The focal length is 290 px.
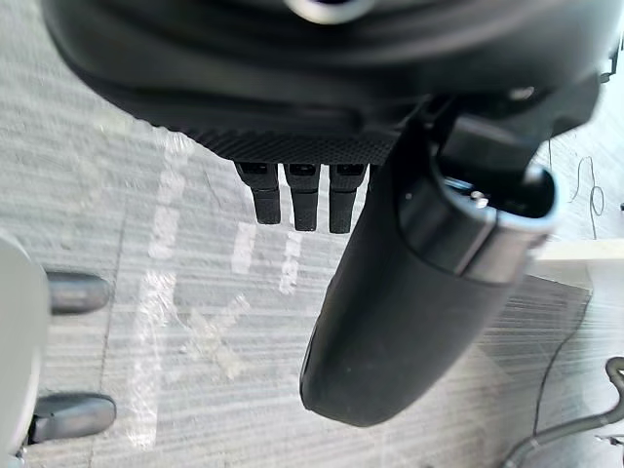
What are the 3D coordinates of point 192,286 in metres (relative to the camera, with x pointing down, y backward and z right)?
(0.074, -0.583, -0.270)

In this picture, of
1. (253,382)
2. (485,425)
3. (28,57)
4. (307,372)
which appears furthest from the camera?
(485,425)

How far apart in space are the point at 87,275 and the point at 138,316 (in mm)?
108

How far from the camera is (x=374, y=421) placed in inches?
2.95

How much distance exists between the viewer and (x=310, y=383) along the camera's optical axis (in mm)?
73

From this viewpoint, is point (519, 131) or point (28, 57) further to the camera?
point (28, 57)

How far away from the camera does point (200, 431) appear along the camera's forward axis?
1.901 ft

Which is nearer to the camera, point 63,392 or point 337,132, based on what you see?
point 337,132

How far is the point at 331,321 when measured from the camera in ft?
0.203

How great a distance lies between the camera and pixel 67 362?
18.68 inches

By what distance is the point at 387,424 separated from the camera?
84.4 centimetres

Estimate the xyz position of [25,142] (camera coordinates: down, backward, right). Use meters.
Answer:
(-0.164, -0.437, -0.463)

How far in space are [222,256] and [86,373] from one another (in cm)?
29.7

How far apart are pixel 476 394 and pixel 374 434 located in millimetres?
494

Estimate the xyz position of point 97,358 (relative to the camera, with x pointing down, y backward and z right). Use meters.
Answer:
(0.186, -0.496, -0.393)

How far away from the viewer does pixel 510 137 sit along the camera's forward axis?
0.151ft

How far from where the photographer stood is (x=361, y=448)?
0.789m

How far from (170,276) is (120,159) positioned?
0.736 feet

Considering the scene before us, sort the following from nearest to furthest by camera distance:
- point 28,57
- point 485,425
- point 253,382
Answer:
point 28,57 → point 253,382 → point 485,425

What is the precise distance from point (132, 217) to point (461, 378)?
3.619ft

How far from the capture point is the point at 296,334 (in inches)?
27.73

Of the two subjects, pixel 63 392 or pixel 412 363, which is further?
pixel 63 392

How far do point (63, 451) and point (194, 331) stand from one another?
262 mm
